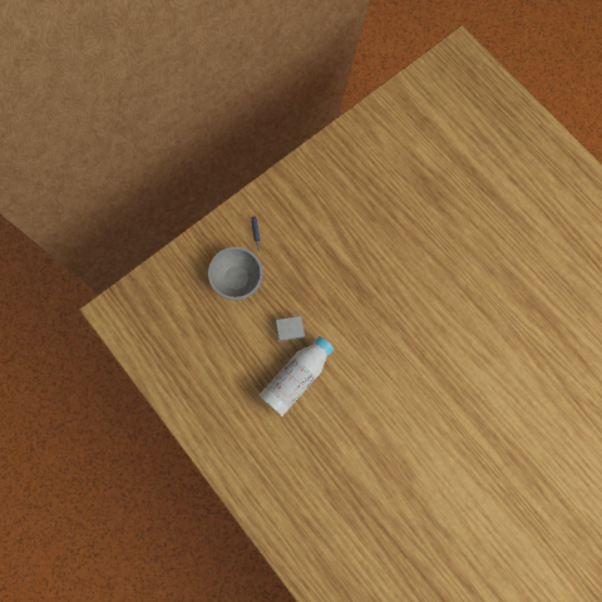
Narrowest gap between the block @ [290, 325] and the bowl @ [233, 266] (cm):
5.2
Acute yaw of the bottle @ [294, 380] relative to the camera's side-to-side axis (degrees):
49
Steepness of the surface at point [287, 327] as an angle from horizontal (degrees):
0
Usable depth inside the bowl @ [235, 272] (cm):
3.0
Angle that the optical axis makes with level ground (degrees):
77
